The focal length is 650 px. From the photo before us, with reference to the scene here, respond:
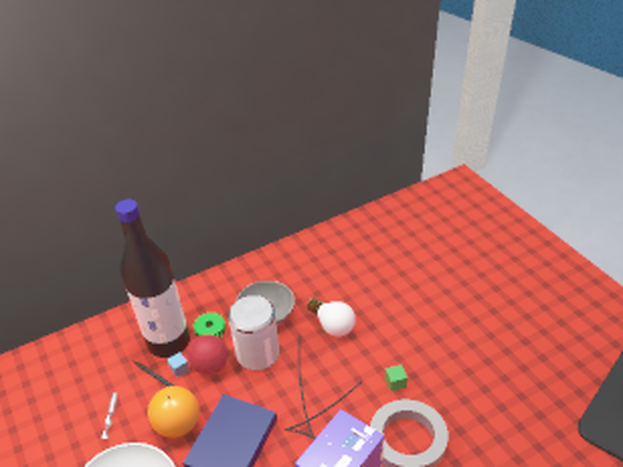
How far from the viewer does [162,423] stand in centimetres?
93.1

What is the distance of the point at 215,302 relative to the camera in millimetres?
1183

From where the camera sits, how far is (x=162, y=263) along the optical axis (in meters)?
0.981

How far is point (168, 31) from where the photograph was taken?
1.110 metres

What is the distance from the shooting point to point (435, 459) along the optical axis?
906 millimetres

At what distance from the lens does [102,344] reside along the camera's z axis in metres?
1.117

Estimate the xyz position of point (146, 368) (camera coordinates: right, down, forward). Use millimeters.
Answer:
(-276, 227, 1064)

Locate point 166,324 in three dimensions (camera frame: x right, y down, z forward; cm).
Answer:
(-23.4, 14.8, 104.0)

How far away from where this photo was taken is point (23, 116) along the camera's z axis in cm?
105.9

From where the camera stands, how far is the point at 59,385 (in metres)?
1.055

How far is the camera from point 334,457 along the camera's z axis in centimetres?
74.5

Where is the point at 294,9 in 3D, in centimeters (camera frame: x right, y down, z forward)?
(-3.2, -39.6, 120.9)
